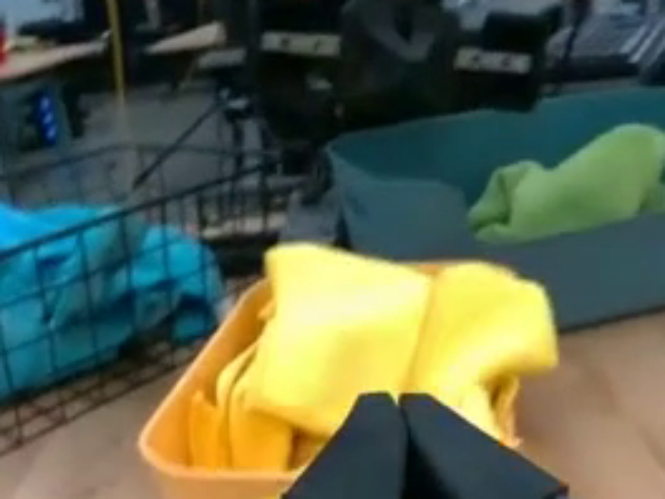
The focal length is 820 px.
Measure how far pixel [484, 162] and pixel [301, 394] are from each other. I need it in metres. Just the number.
Answer:
0.378
For pixel [452, 13] and pixel [484, 162], whose distance to the camera is larger?
Answer:
pixel [484, 162]
Distance of pixel [487, 477] from the lens? I need it in metres. Just the number.
Answer:
0.078
Which one is more distant from the lens: pixel [260, 255] or pixel [301, 394]?
Answer:
pixel [260, 255]
